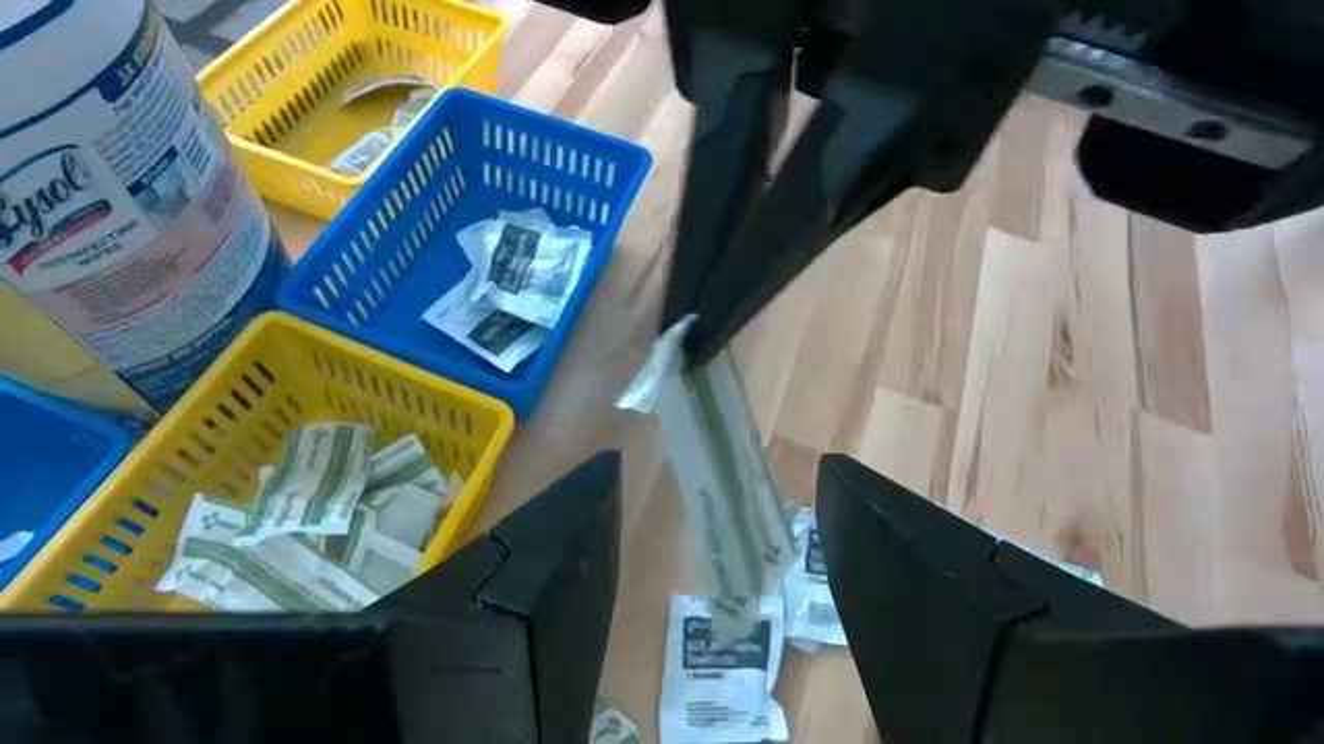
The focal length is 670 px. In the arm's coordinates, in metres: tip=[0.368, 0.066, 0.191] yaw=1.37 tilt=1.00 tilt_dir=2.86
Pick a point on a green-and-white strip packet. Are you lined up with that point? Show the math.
Green-and-white strip packet: pixel (725, 486)
Where the gripper would land if lowered vertically: (705, 553)
Offset right in the picture ≈ 0.004 m
Offset up in the picture ≈ 0.011 m
Picture right, in the arm's axes = (cos(yaw), sin(yaw)) = (cos(1.37), sin(1.37)) = (0.199, 0.980)
Picture up, in the arm's axes = (-sin(yaw), cos(yaw)) = (-0.980, 0.199)
Move = offset right × picture right + offset up × picture up = 0.004 × (0.199, 0.980) + 0.011 × (-0.980, 0.199) = (-0.010, 0.006) m
New position = tip + move = (0.368, 0.066) + (-0.010, 0.006) = (0.358, 0.072) m
Length of the move = √((-0.010)² + 0.006²) = 0.012 m
Lined up (within 0.02 m)? 0.012 < 0.02, so yes
